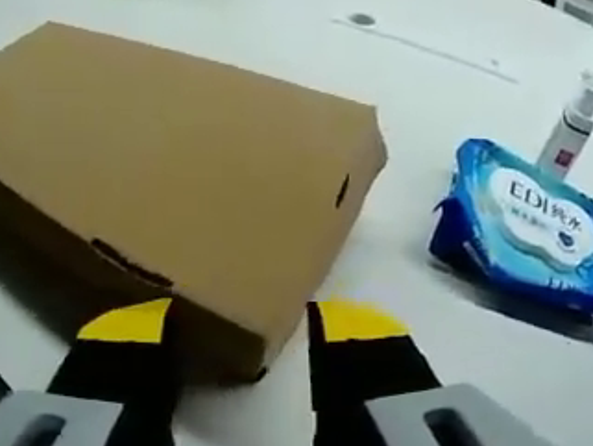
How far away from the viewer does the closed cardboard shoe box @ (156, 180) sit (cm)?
17 centimetres
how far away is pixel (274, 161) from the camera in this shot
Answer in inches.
7 inches
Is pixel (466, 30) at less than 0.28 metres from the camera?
no
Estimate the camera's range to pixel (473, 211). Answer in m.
0.25 metres
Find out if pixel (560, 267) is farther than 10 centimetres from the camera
yes
